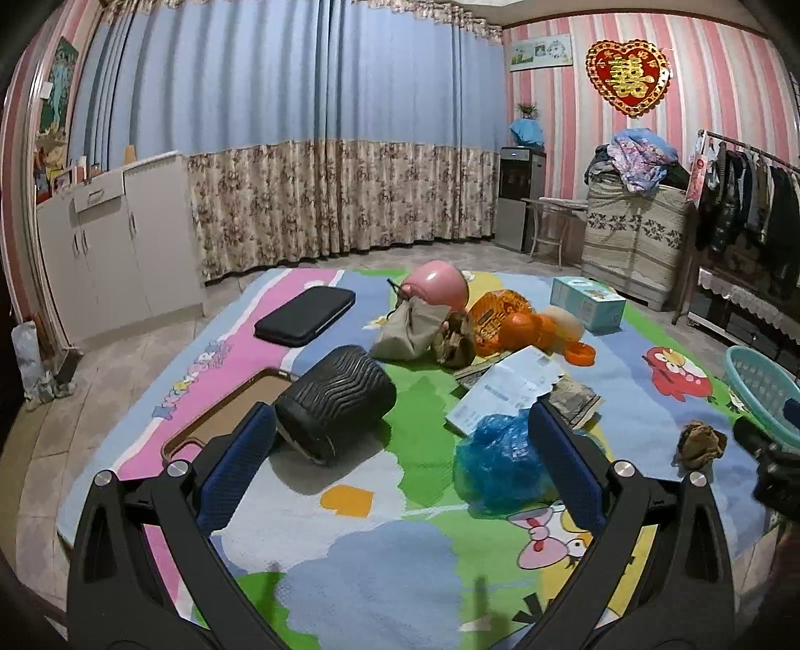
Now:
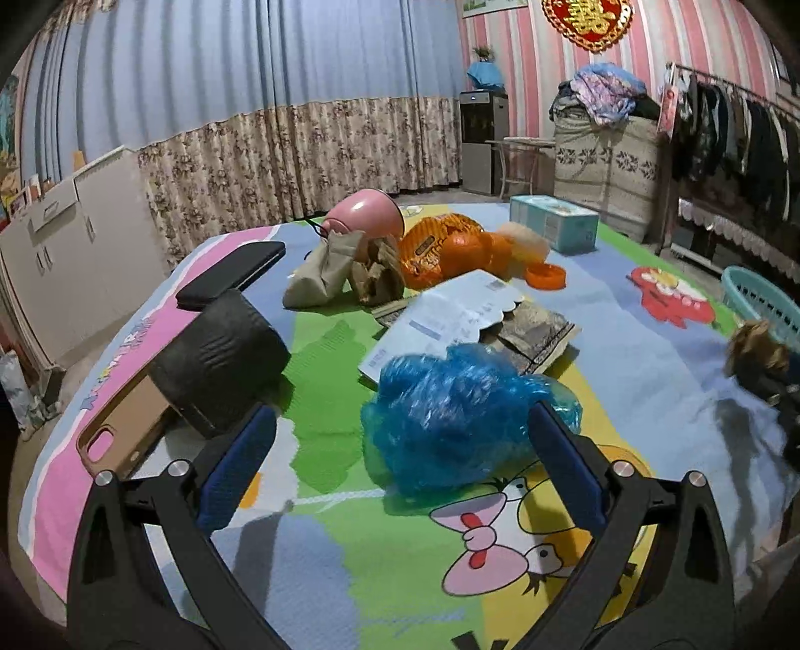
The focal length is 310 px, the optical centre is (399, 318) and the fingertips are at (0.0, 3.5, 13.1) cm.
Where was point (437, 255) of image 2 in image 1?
[495, 327]
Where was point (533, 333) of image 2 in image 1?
[571, 401]
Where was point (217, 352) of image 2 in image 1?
[350, 396]
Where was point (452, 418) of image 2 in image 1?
[528, 456]
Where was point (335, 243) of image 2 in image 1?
[421, 310]
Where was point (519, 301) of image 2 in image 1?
[561, 375]
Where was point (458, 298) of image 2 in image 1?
[520, 371]
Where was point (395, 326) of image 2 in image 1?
[474, 388]
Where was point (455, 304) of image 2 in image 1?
[519, 376]
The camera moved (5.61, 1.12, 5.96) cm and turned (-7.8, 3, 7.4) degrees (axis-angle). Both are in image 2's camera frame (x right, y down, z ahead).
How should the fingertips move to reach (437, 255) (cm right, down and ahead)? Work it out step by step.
Match in image 1: (495, 327)
Lens distortion: too large to triangulate
Estimated depth ≈ 30.2 cm
Right of the camera = (x − centre x) × depth / focal length = (437 − 399) × 30.2 / 310 = 3.7 cm
Down from the camera = (y − centre y) × depth / focal length = (255 − 318) × 30.2 / 310 = -6.1 cm
From the fingertips = (right, down, depth) − fingertips = (3.7, -6.1, 30.2) − (0.0, 3.5, 13.1) = (3.7, -9.6, 17.1) cm
Between the fingers? no
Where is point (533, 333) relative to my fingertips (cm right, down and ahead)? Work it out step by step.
Match in image 1: (571, 401)
Lens distortion: too large to triangulate
Estimated depth ≈ 18.4 cm
Right of the camera ≈ 8.5 cm
Down from the camera ≈ 1.0 cm
From the fingertips = (right, down, depth) − fingertips = (8.5, 1.0, 18.4) − (0.0, 3.5, 13.1) = (8.5, -2.5, 5.3) cm
Between the fingers? no
